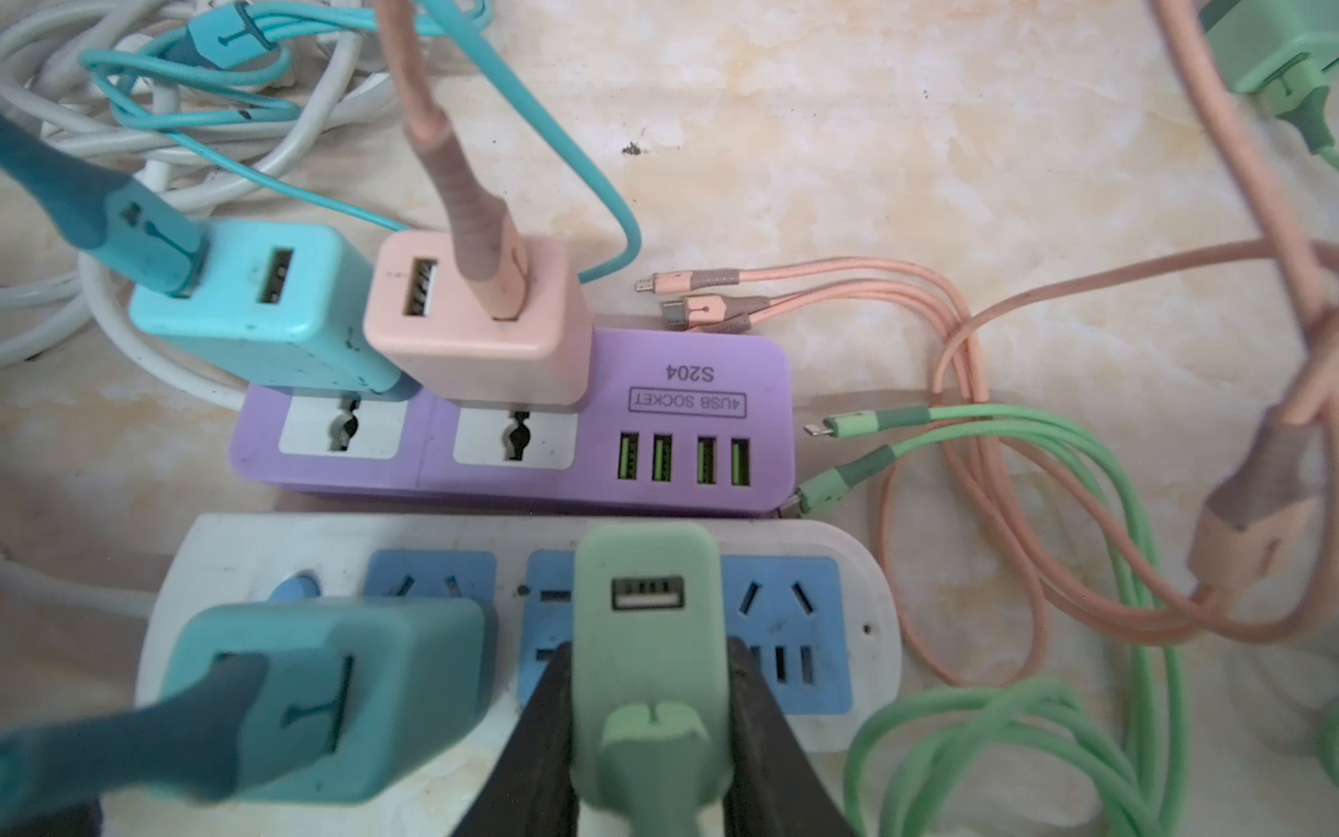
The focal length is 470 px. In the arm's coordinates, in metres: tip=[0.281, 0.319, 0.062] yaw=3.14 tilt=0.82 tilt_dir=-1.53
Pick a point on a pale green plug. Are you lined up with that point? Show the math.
Pale green plug: at (647, 623)
Spot straight below the gripper: (645, 665)
Offset right in the image ~ 0.002 m
Offset up in the image ~ 0.009 m
Image right, in the arm's axes = (cos(yaw), sin(yaw)) = (cos(3.14), sin(3.14)) = (-1.000, 0.002)
Image up, in the arm's axes = (-sin(yaw), cos(yaw)) = (-0.002, -1.000)
Move = offset right * image right + offset up * image up = 0.002 * (-1.000, 0.002) + 0.009 * (-0.002, -1.000) = (-0.002, -0.009) m
Target = tip + move = (0.281, 0.319) + (-0.002, -0.009) = (0.279, 0.310) m
Length of the move = sqrt((-0.002)**2 + (-0.009)**2) = 0.009 m
Lined up (within 0.02 m)? 0.009 < 0.02, so yes
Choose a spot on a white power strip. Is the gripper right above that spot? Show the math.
White power strip: at (869, 579)
Spot straight below the gripper: (645, 665)
Offset right in the image ~ 0.057 m
Offset up in the image ~ 0.014 m
Image right, in the arm's axes = (cos(yaw), sin(yaw)) = (cos(3.14), sin(3.14)) = (-1.000, 0.002)
Image up, in the arm's axes = (-sin(yaw), cos(yaw)) = (-0.002, -1.000)
Move = offset right * image right + offset up * image up = 0.057 * (-1.000, 0.002) + 0.014 * (-0.002, -1.000) = (-0.057, -0.014) m
Target = tip + move = (0.281, 0.319) + (-0.057, -0.014) = (0.224, 0.305) m
Length of the move = sqrt((-0.057)**2 + (-0.014)**2) = 0.059 m
Lined up (within 0.02 m)? 0.059 >= 0.02, so no
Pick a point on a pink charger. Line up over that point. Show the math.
Pink charger: at (471, 326)
Spot straight below the gripper: (645, 665)
Offset right in the image ~ -0.032 m
Offset up in the image ~ 0.059 m
Image right, in the arm's axes = (cos(yaw), sin(yaw)) = (cos(3.14), sin(3.14)) = (-1.000, 0.002)
Image up, in the arm's axes = (-sin(yaw), cos(yaw)) = (-0.002, -1.000)
Move = offset right * image right + offset up * image up = -0.032 * (-1.000, 0.002) + 0.059 * (-0.002, -1.000) = (0.032, -0.059) m
Target = tip + move = (0.281, 0.319) + (0.032, -0.059) = (0.313, 0.260) m
Length of the move = sqrt(0.032**2 + (-0.059)**2) = 0.067 m
Lined up before moving (within 0.02 m)? 0.067 >= 0.02, so no
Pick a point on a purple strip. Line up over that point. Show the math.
Purple strip: at (768, 391)
Spot straight below the gripper: (645, 665)
Offset right in the image ~ 0.035 m
Offset up in the image ~ 0.062 m
Image right, in the arm's axes = (cos(yaw), sin(yaw)) = (cos(3.14), sin(3.14)) = (-1.000, 0.002)
Image up, in the arm's axes = (-sin(yaw), cos(yaw)) = (-0.002, -1.000)
Move = offset right * image right + offset up * image up = 0.035 * (-1.000, 0.002) + 0.062 * (-0.002, -1.000) = (-0.035, -0.062) m
Target = tip + move = (0.281, 0.319) + (-0.035, -0.062) = (0.246, 0.257) m
Length of the move = sqrt((-0.035)**2 + (-0.062)**2) = 0.071 m
Lined up before moving (within 0.02 m)? 0.071 >= 0.02, so no
